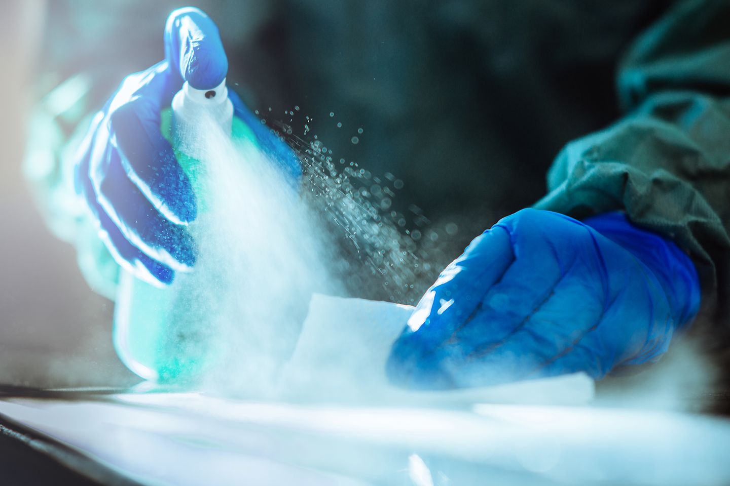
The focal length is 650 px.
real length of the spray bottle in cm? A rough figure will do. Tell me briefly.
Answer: 18 centimetres.
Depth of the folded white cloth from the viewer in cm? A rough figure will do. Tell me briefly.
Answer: I'd say 34 centimetres.
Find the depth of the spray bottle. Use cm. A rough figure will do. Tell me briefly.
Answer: I'd estimate 41 centimetres.
